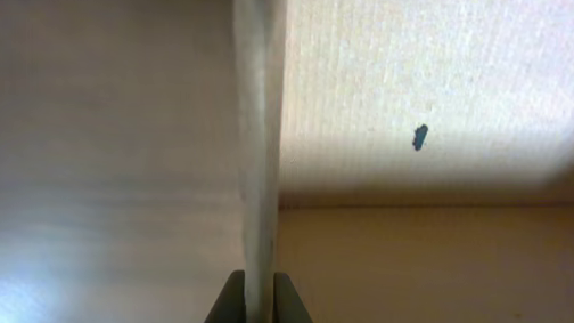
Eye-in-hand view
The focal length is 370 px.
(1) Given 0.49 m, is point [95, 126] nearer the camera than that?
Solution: yes
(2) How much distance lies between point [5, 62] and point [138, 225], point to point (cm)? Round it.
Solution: 20
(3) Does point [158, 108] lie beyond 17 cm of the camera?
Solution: yes
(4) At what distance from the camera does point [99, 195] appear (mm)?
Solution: 347
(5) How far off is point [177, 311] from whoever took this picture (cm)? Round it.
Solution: 36
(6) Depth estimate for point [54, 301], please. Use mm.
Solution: 363
